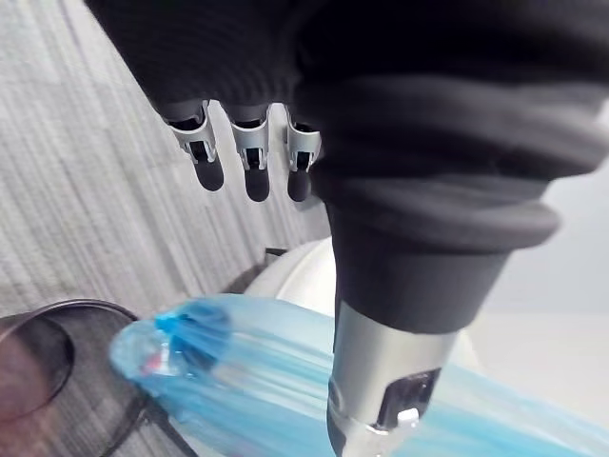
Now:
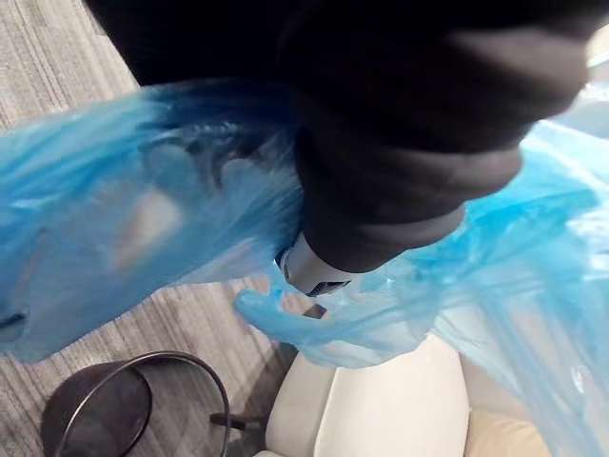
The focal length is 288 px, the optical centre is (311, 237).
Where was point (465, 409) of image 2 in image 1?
hidden
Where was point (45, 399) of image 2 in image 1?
out of view
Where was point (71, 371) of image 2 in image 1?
out of view
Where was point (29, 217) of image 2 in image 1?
out of view
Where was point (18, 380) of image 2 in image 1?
out of view
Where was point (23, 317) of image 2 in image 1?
out of view
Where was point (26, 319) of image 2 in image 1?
out of view
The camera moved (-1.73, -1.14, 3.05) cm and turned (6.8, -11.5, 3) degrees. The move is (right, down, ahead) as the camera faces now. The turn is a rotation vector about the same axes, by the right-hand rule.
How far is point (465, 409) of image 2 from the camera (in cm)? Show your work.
Match in image 1: hidden, so can't triangulate
Depth by eye ≈ 81.1 cm
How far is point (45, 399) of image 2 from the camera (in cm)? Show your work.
Match in image 1: out of view, so can't triangulate
Depth by eye ≈ 50.1 cm
